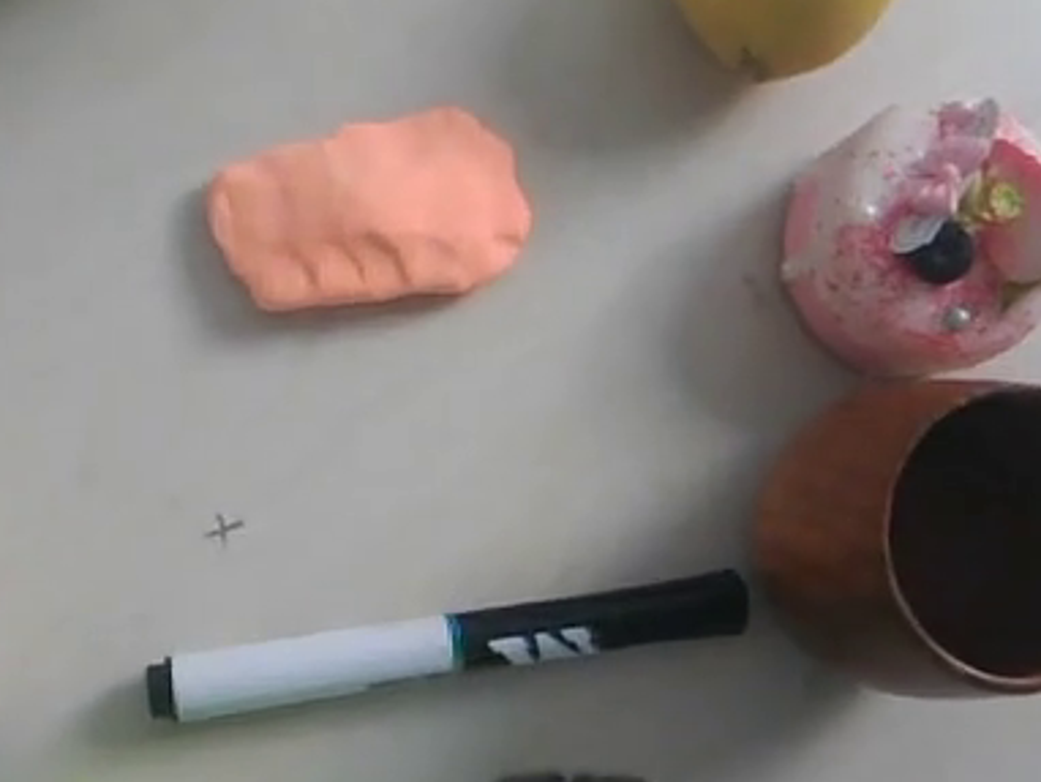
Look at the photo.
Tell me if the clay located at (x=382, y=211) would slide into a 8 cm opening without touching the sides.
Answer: yes
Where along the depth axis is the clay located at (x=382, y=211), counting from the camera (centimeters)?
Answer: Looks like 31.8 cm.
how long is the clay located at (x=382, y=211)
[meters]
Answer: around 0.074 m
